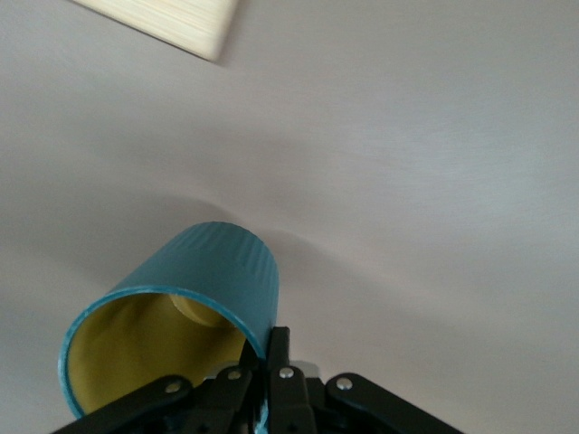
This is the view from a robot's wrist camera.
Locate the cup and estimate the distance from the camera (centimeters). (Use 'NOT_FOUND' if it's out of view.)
[213, 277], 14.0 cm
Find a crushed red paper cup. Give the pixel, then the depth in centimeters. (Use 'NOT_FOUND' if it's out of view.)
NOT_FOUND
